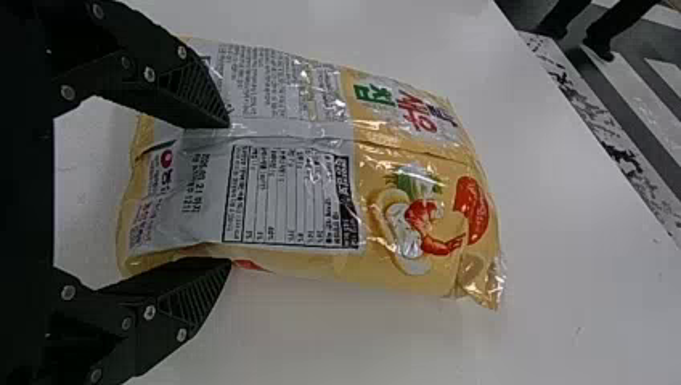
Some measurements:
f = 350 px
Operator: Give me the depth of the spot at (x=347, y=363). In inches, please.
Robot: 8 in
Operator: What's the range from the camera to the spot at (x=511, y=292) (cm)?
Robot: 27 cm
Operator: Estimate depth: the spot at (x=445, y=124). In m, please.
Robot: 0.25 m
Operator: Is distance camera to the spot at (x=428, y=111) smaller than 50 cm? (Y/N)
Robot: Y
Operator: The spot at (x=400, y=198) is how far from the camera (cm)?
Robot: 20 cm
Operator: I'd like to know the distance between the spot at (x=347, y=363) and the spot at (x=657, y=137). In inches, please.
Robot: 121 in
